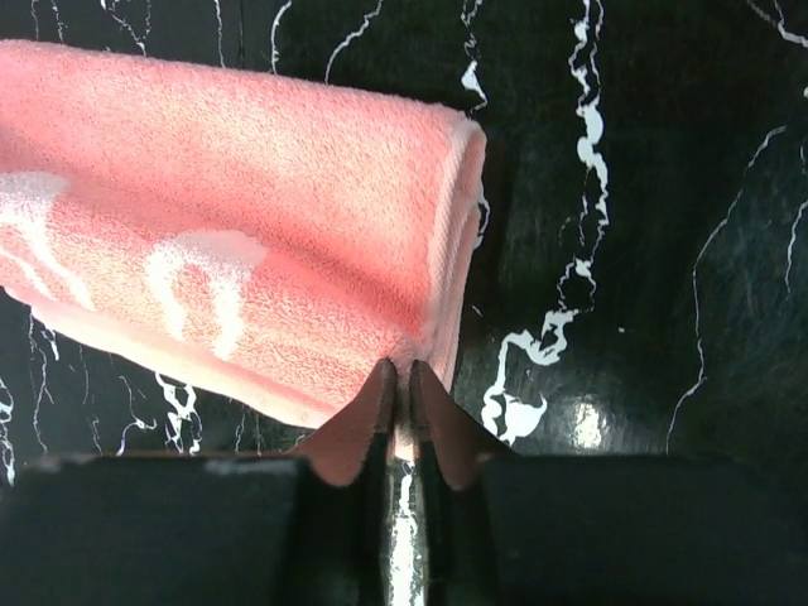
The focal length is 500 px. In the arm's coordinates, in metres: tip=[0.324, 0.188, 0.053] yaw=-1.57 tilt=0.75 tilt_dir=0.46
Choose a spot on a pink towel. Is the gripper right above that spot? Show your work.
Pink towel: at (256, 236)
Going straight down, the gripper lands at: (403, 372)
Gap right in the image ≈ -0.058 m
Gap up in the image ≈ 0.039 m
Image right, in the arm's axes = (cos(yaw), sin(yaw)) = (cos(-1.57), sin(-1.57)) = (0.001, -1.000)
Image up, in the arm's axes = (-sin(yaw), cos(yaw)) = (1.000, 0.001)
Move = gap right × image right + gap up × image up = -0.058 × (0.001, -1.000) + 0.039 × (1.000, 0.001) = (0.039, 0.058) m
Goal = tip + move = (0.324, 0.188) + (0.039, 0.058) = (0.363, 0.246) m
Length of the move = √(0.039² + 0.058²) = 0.070 m
Lined up (within 0.02 m)? 0.070 ≥ 0.02, so no
